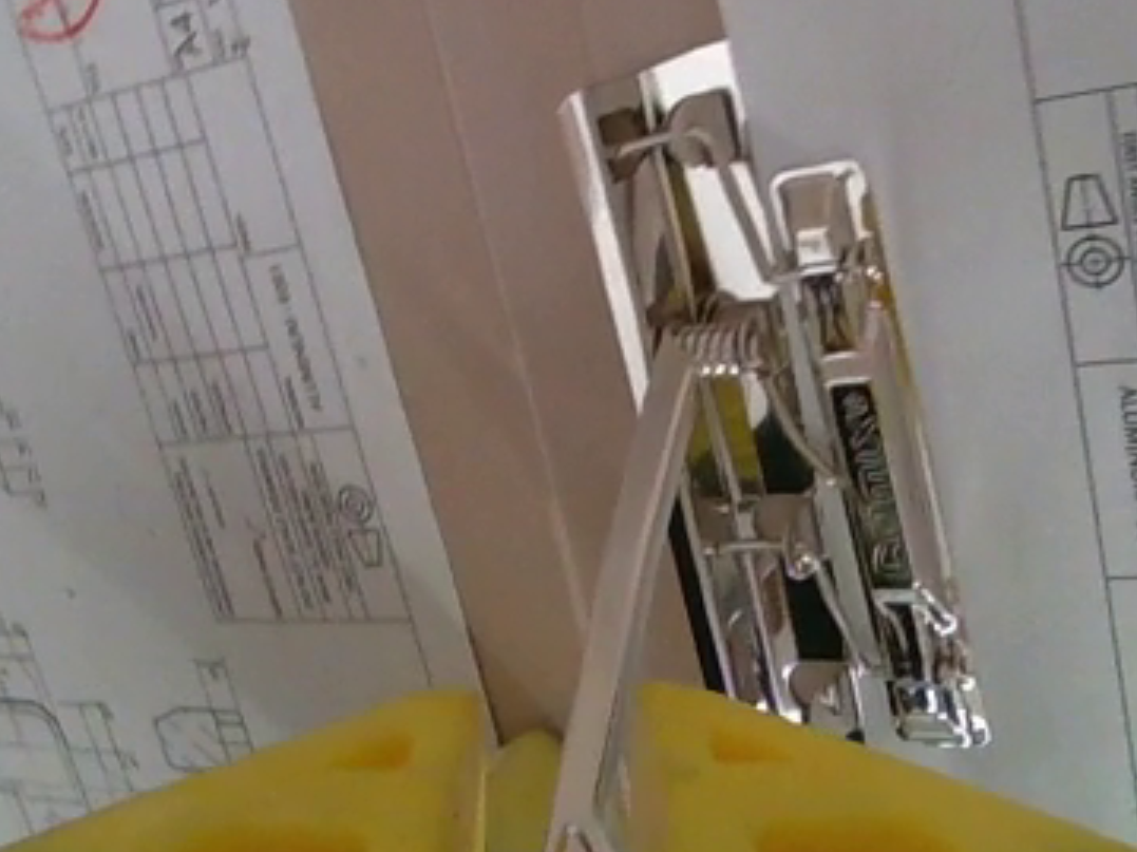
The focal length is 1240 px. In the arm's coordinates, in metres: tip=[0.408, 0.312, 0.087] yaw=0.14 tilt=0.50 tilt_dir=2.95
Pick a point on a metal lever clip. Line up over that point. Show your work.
Metal lever clip: at (834, 479)
Spot straight below the gripper: (790, 446)
Error right in the picture ≈ 0.005 m
Error up in the picture ≈ -0.004 m
Picture right, in the arm's axes = (cos(yaw), sin(yaw)) = (cos(0.14), sin(0.14)) = (0.990, 0.140)
Picture up, in the arm's axes = (-sin(yaw), cos(yaw)) = (-0.140, 0.990)
Move = error right × picture right + error up × picture up = 0.005 × (0.990, 0.140) + (-0.004) × (-0.140, 0.990) = (0.006, -0.003) m
Goal = tip + move = (0.408, 0.312) + (0.006, -0.003) = (0.414, 0.309) m
Length of the move = √(0.006² + (-0.003)²) = 0.007 m
Lined up before the move (within 0.02 m)? 0.007 < 0.02, so yes
